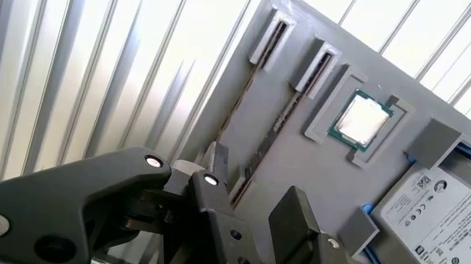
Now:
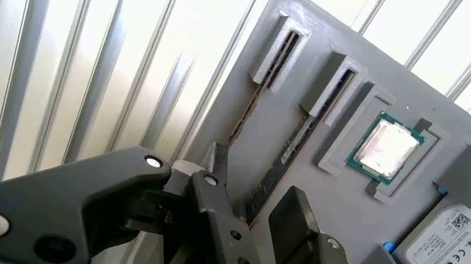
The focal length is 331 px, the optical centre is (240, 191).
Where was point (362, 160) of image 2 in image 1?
[341, 130]
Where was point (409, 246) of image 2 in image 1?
[383, 207]
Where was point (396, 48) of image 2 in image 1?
[370, 36]
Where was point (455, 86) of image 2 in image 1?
[421, 69]
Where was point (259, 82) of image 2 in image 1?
[255, 62]
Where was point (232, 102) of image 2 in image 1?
[233, 80]
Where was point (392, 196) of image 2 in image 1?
[368, 162]
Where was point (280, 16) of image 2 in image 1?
[272, 9]
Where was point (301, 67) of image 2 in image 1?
[290, 51]
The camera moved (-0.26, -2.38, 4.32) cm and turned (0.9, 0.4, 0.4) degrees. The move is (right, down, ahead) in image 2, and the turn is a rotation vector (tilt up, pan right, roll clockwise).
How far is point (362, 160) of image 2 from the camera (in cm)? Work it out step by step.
Same point in image 1: (341, 130)
Lens distortion: small
Corrected for the turn = (341, 130) rotated by (-0.9, -0.4, -0.4) degrees = (338, 135)
Disparity in y = 135 - 160 = -25 px
Pixels from centre = 135 - 191 = -56 px
Depth = (focal length * move down - pixels from centre * move ahead) / disparity = (331 * (-2.38) - (-56) * 4.32) / (-25) = (-787.78 - (-241.92)) / (-25) = -545.86 / (-25) = 21.8 cm
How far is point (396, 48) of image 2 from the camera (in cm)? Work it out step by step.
Same point in image 1: (370, 36)
Lens distortion: small
Corrected for the turn = (370, 36) rotated by (-0.9, -0.4, -0.4) degrees = (365, 42)
Disparity in x = 365 - 396 = -31 px
Pixels from centre = 365 - 240 = 125 px
Depth = (focal length * move right - pixels from centre * move ahead) / disparity = (331 * (-0.26) - 125 * 4.32) / (-31) = (-86.06 - 540) / (-31) = -626.06 / (-31) = 20.2 cm
